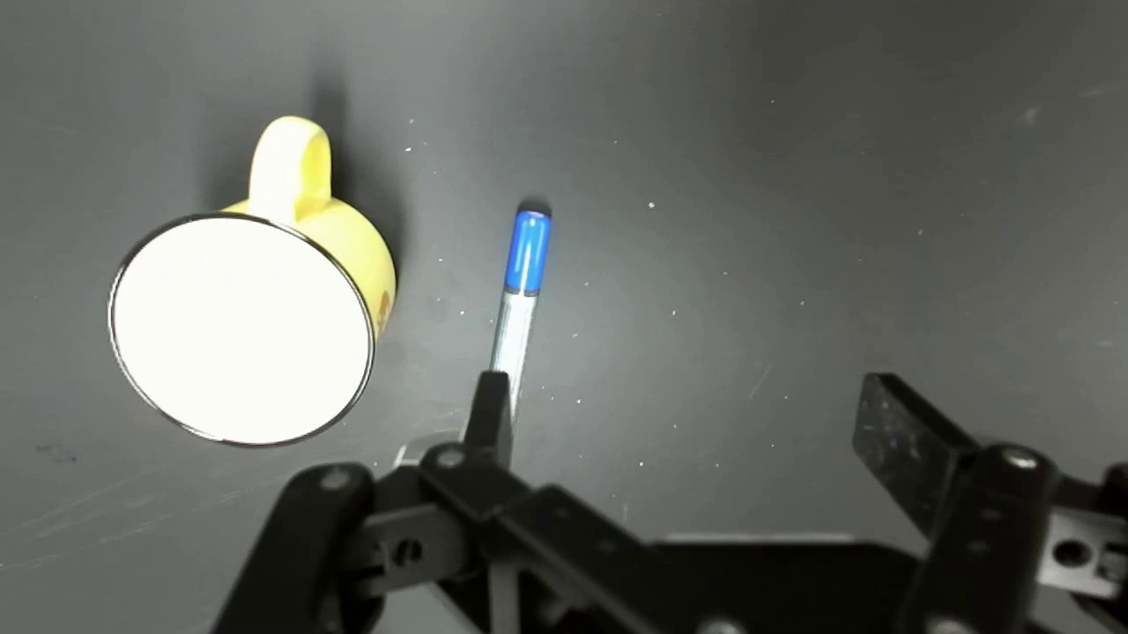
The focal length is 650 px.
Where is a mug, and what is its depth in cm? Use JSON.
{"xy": [252, 293], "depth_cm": 24.1}
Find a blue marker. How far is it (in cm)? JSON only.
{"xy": [534, 218], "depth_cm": 31.5}
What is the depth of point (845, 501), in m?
0.400
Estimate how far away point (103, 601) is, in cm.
38.5
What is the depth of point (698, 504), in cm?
39.4
